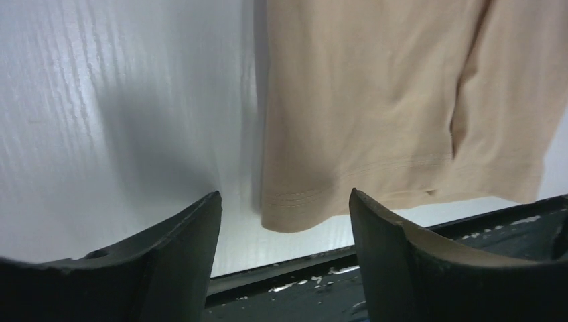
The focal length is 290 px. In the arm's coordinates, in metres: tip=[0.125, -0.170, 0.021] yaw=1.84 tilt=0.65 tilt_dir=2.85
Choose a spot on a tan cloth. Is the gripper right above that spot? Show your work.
Tan cloth: pixel (418, 84)
Spot straight below the gripper: (277, 190)
Error right in the picture ≈ 0.093 m
Error up in the picture ≈ 0.053 m
Picture right, in the arm's axes = (cos(yaw), sin(yaw)) = (cos(1.84), sin(1.84)) = (-0.266, 0.964)
Picture up, in the arm's axes = (-sin(yaw), cos(yaw)) = (-0.964, -0.266)
Move = error right · picture right + error up · picture up = 0.093 · (-0.266, 0.964) + 0.053 · (-0.964, -0.266) = (-0.076, 0.076) m
Goal = tip + move = (0.125, -0.170) + (-0.076, 0.076) = (0.049, -0.094) m
Length of the move = √((-0.076)² + 0.076²) = 0.107 m
Lined up (within 0.02 m)? 0.107 ≥ 0.02, so no
